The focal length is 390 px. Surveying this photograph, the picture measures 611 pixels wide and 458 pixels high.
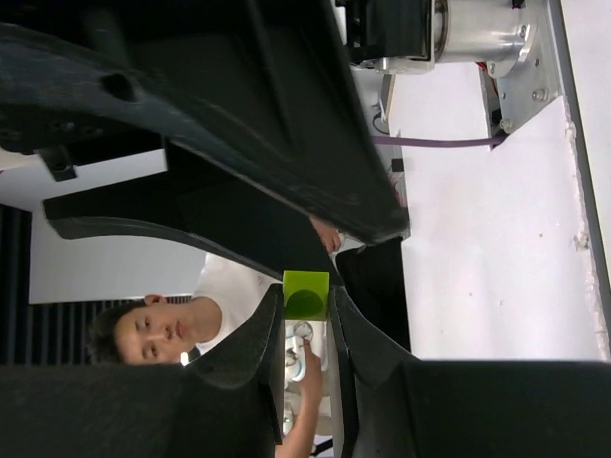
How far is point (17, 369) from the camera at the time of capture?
0.034 meters

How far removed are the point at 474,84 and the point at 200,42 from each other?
0.451 meters

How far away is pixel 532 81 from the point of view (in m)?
0.347

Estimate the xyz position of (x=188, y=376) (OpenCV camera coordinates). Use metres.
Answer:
(-0.011, 0.014, 0.036)

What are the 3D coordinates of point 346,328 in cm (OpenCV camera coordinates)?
(1.0, 2.5, 9.6)

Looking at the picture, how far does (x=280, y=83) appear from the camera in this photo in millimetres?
109

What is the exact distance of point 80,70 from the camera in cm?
8.7

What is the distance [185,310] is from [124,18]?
41.57 inches

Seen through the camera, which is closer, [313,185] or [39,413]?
[39,413]

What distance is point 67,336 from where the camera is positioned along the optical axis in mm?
2809

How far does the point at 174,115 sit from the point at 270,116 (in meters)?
0.025

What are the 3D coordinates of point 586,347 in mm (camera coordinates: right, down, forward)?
(223, 94, 302)

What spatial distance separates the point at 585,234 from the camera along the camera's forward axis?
11.70 inches

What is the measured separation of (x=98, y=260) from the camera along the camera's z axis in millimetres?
2772

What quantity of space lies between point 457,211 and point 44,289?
304.3cm

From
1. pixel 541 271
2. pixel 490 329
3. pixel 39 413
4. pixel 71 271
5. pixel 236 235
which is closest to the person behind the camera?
pixel 39 413

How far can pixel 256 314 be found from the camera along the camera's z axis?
10.9 centimetres

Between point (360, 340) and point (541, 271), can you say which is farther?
point (541, 271)

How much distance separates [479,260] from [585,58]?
0.855 ft

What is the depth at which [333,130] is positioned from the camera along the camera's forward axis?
0.111 m

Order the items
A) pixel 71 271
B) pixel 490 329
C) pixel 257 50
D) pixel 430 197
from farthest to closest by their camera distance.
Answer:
1. pixel 71 271
2. pixel 430 197
3. pixel 490 329
4. pixel 257 50

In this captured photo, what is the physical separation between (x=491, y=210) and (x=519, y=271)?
0.085 m
